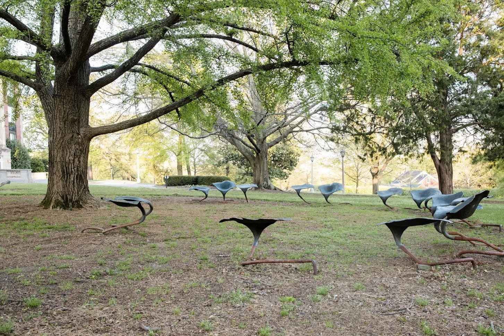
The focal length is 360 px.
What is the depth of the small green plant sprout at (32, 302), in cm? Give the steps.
Opposite edges: (25, 302), (41, 302)
Real size ≈ 15.1 cm
Size in pixels = 41 - 25 = 16 px
Distance from the camera = focal length * real size / size in pixels = 360 * 15.1 / 16 = 339.8 cm
